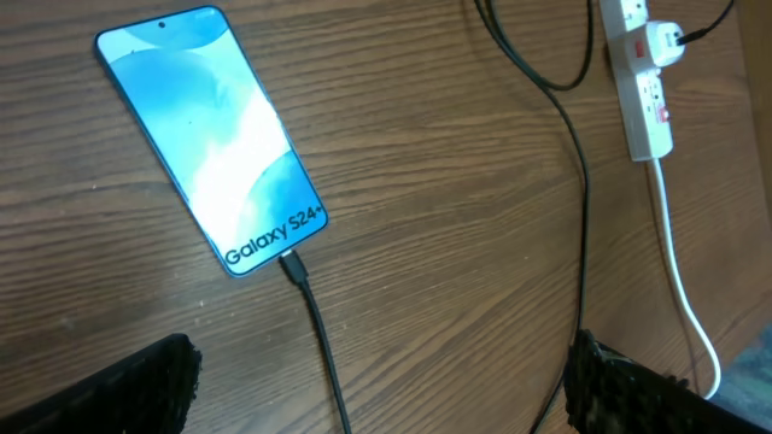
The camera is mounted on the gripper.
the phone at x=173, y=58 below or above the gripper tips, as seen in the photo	above
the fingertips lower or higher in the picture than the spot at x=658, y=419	higher
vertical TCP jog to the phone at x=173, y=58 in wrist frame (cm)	5.6 up
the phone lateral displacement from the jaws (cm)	12.6 left
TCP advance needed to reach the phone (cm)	17.6
